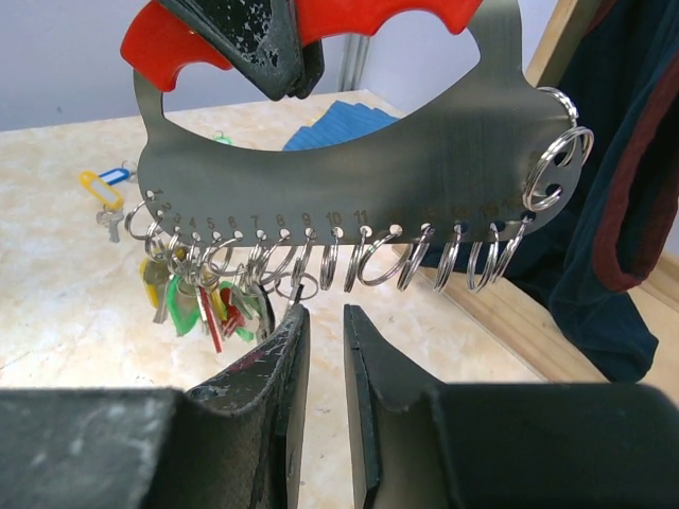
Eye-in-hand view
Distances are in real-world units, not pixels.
How far would I have to move to get from pixel column 75, row 28 to pixel column 286, row 233 in a straight line? Approximately 23.3 inches.
Going by depth from the camera, is pixel column 234, row 95 the nearer one relative to pixel column 466, row 368? No.
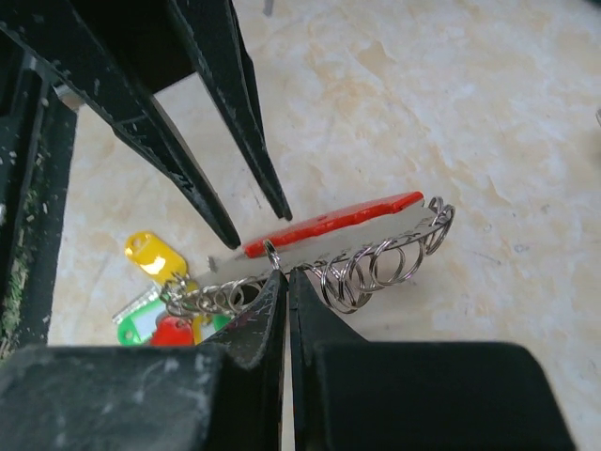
How far would I have to move to get from pixel column 444, row 312 to pixel column 498, row 310 in a straight line? Approximately 1.3 inches.
Going by depth from the camera, is pixel column 92, row 408 the nearer one relative to pixel column 496, row 265? Yes.
